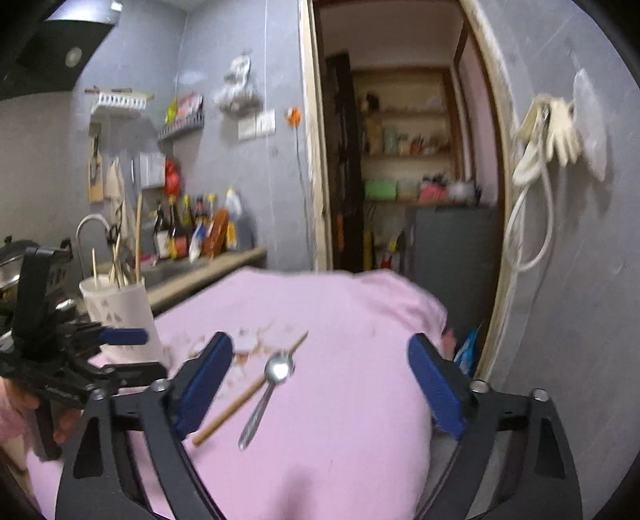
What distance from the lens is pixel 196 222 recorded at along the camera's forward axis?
0.980 meters

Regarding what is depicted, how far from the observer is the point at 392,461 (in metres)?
0.149

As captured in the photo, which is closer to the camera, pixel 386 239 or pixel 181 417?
pixel 181 417

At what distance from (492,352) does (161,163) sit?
1.656 metres

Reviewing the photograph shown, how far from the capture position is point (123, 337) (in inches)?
7.58

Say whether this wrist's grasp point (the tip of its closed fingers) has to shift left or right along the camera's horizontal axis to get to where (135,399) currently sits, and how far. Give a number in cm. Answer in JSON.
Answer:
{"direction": "left", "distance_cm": 6.1}

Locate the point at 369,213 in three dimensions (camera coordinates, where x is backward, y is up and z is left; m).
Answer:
(-2.061, 0.466, -0.449)

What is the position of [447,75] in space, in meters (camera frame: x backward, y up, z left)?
(-1.358, 1.586, -1.075)

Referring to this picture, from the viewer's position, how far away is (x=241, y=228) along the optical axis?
2.957ft

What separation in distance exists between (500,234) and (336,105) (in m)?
1.313

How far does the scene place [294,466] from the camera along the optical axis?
0.504 ft

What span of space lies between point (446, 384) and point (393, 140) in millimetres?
2130

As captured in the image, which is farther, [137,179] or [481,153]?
[481,153]

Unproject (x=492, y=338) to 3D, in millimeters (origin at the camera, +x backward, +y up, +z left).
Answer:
(-776, -286, -703)

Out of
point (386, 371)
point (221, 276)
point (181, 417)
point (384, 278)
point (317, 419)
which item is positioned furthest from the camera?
point (221, 276)

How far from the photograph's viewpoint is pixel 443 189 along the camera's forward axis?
1588 mm

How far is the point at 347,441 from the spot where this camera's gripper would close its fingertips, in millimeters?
128

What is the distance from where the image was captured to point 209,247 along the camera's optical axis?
0.881 m

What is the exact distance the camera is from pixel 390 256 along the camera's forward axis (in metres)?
1.821

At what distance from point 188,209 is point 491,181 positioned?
64.68 inches

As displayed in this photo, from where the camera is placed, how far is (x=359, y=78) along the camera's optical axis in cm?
170.4

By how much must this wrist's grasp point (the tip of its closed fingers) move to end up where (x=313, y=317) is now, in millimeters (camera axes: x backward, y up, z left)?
(-281, -48, 8)

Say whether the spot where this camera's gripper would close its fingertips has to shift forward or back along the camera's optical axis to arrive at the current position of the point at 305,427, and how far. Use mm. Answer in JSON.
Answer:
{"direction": "forward", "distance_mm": 68}

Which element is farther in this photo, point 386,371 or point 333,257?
point 333,257

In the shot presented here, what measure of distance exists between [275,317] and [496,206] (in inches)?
45.30

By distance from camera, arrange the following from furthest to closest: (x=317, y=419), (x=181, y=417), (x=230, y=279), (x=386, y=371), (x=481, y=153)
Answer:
(x=481, y=153) → (x=230, y=279) → (x=386, y=371) → (x=317, y=419) → (x=181, y=417)

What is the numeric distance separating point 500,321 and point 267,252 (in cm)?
96.8
